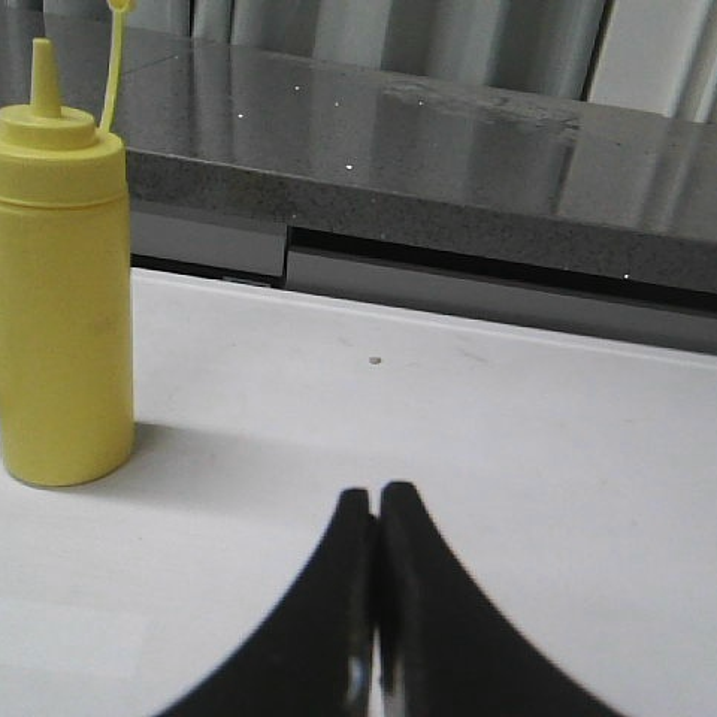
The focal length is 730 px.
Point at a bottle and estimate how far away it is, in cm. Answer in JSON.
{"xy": [47, 172], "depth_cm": 28.7}
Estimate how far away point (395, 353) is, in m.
0.528
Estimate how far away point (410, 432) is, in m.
0.443
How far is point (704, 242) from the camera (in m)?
0.544
